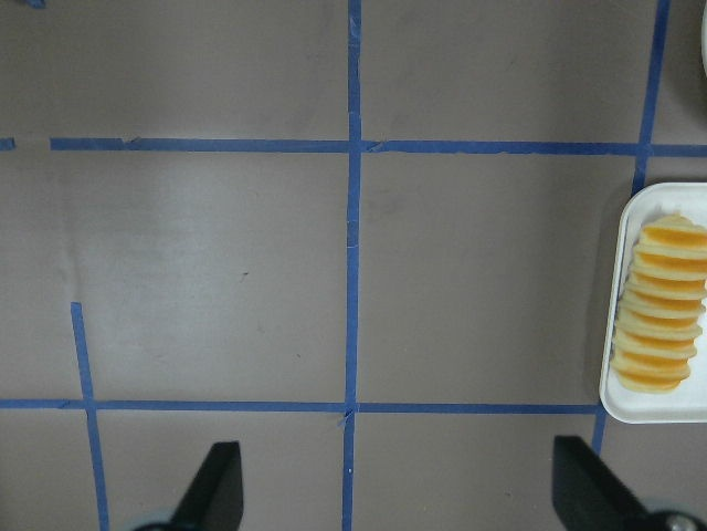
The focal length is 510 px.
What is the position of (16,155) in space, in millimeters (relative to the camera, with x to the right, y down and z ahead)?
(-286, -89, 422)

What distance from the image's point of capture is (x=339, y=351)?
46.8 cm

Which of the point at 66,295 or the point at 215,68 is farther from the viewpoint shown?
the point at 66,295

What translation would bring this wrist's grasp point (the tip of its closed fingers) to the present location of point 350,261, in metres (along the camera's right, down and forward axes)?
(-0.019, -0.060, 0.286)

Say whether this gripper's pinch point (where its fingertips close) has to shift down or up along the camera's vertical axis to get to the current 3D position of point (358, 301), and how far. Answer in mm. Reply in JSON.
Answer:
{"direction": "up", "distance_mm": 25}

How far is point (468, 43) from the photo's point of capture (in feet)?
1.311

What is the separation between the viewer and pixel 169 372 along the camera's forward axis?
47.4cm

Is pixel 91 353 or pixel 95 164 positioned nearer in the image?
pixel 95 164

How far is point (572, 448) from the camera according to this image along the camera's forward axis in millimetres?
135

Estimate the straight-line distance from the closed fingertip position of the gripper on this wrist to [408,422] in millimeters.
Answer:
342

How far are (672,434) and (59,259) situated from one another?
59.1cm

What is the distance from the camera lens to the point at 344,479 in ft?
1.654

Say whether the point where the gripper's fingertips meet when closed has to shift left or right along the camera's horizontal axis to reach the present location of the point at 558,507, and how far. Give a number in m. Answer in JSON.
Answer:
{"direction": "right", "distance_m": 0.045}

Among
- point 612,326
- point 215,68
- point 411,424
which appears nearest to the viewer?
point 215,68

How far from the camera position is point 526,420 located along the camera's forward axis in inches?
19.17

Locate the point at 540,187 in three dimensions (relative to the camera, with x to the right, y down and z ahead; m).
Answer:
(0.152, -0.063, 0.429)

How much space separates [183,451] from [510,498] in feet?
1.072

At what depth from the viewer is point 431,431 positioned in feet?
1.607

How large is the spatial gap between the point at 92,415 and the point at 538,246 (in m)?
0.442

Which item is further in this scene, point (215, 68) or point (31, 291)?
point (31, 291)

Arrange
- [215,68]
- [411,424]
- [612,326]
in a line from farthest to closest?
[411,424]
[612,326]
[215,68]

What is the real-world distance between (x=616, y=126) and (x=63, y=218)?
0.470 meters

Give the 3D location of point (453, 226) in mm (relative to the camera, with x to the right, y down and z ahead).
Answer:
(80, -31, 437)

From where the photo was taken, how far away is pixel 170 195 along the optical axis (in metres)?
0.431

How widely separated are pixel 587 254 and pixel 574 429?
0.569 feet

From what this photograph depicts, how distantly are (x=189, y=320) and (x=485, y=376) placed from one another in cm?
27.6

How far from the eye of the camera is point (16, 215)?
0.435m
